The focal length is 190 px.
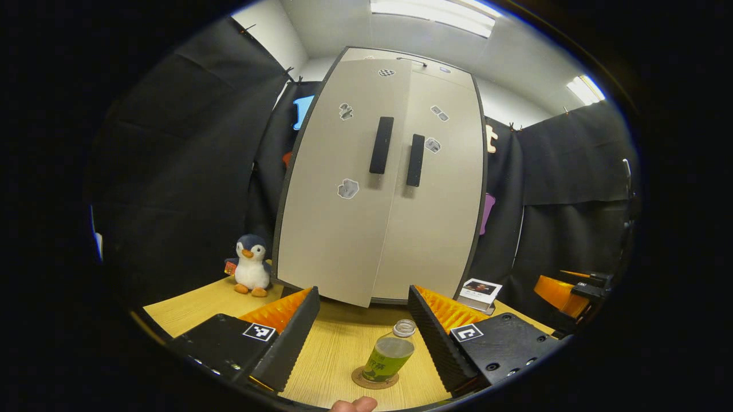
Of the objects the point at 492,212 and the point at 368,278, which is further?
the point at 492,212

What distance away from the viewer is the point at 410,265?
407 millimetres

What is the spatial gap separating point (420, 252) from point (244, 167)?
96.6cm

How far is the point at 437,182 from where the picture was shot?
40.8 centimetres

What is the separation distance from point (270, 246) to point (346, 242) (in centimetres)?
80.2

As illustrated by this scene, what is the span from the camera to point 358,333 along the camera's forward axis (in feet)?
1.26

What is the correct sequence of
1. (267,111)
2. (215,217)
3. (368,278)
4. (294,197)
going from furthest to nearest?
(267,111) > (215,217) > (294,197) > (368,278)

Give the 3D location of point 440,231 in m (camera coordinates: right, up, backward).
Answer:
(0.176, -0.064, -0.406)

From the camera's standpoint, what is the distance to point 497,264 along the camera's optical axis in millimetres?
914

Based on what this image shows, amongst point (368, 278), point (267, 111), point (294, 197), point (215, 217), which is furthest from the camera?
point (267, 111)

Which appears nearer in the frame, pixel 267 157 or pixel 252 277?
pixel 252 277

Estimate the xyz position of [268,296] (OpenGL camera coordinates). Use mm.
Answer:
(-315, -325, -466)

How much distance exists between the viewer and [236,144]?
0.71m

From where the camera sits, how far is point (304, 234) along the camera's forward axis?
1.315ft

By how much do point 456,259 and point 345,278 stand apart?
0.27m

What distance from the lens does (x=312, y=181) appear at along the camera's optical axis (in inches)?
16.01

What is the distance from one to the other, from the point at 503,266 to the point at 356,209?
117.4 centimetres

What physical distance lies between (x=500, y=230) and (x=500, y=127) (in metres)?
0.79

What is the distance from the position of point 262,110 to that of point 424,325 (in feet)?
4.05

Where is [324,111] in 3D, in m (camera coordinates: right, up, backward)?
(-0.108, 0.288, -0.415)

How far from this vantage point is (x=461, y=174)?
1.339ft

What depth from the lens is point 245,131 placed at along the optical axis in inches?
29.56
